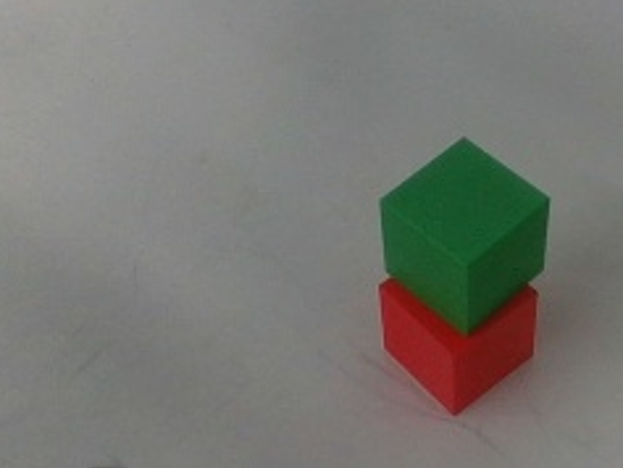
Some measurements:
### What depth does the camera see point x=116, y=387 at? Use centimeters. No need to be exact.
55

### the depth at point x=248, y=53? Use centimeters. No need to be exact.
68

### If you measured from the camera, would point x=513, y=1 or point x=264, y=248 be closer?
point x=264, y=248

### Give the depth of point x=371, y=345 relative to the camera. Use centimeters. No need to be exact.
56

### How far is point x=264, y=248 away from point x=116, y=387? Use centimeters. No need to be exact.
10

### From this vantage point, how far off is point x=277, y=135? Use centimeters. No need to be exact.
64

